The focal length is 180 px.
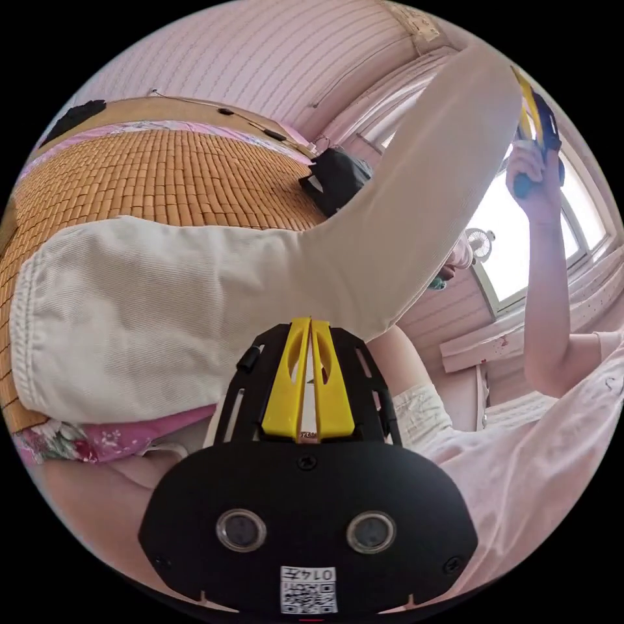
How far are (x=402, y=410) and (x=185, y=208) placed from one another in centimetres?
63.4

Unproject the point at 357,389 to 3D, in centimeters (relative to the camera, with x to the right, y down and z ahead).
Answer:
(1.9, 3.0, 7.5)

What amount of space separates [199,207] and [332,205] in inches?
20.07

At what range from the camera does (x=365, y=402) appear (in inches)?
2.71

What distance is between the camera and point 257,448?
0.158 ft

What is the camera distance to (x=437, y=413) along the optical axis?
290mm

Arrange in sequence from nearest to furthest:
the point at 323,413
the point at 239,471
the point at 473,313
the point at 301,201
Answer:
the point at 239,471 → the point at 323,413 → the point at 301,201 → the point at 473,313

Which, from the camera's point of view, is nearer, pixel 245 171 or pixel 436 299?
pixel 245 171

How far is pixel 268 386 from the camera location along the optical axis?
0.07 metres

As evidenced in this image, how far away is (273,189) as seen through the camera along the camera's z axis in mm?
552

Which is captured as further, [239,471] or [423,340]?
[423,340]

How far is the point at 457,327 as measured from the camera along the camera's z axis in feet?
4.80

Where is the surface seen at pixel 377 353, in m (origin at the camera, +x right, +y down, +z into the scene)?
(0.166, 0.090, 0.459)

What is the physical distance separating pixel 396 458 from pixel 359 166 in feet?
2.90

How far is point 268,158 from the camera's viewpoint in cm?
65.6

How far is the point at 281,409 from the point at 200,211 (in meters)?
0.46

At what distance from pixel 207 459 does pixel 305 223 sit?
25.18 inches

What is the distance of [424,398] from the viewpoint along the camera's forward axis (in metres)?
0.32

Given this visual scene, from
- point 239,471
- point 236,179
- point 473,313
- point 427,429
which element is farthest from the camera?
point 473,313

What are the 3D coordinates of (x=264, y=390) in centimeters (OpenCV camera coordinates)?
(-2.1, 3.0, 7.2)

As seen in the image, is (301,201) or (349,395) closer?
(349,395)

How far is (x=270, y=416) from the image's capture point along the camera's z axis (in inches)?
2.49

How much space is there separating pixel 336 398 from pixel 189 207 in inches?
19.26
